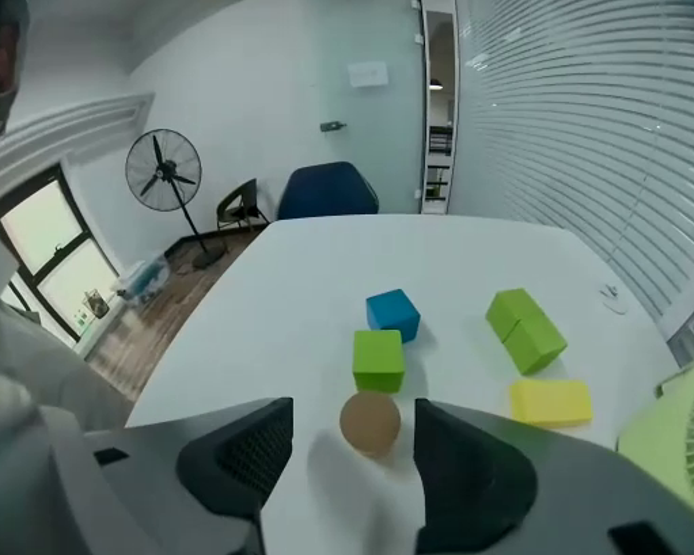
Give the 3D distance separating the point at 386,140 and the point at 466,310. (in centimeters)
Roughly 194.9 cm.
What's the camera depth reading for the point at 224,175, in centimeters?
Roughly 198.9 cm.
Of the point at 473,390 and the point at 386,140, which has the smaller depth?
The point at 473,390.
